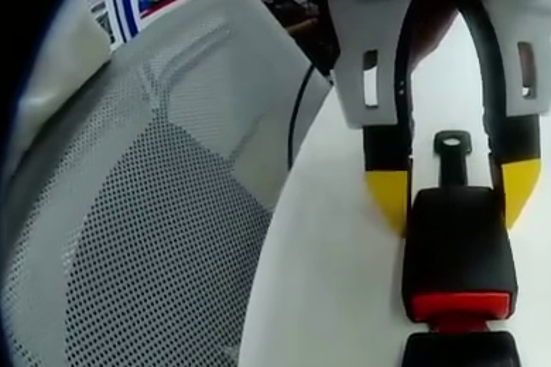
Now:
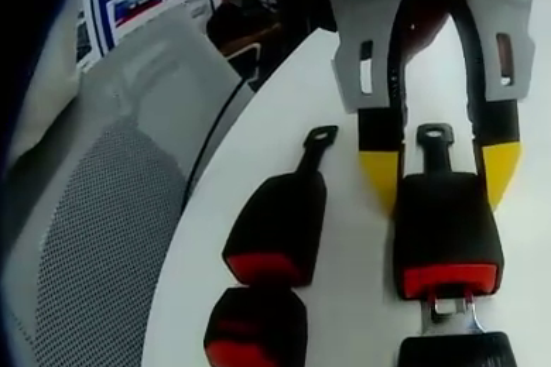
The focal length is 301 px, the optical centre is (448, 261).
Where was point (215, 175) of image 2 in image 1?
[310, 176]
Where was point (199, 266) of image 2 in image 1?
[320, 291]
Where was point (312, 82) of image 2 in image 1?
hidden
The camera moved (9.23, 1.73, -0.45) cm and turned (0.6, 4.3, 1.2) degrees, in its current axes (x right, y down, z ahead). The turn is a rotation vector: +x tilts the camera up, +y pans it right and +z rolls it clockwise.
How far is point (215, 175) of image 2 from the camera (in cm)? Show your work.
Same point in image 1: (310, 176)
Lens distortion: too large to triangulate
Depth by eye ≈ 21.1 cm
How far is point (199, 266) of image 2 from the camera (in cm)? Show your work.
Same point in image 1: (320, 291)
Lens distortion: too large to triangulate
Depth by eye ≈ 16.0 cm
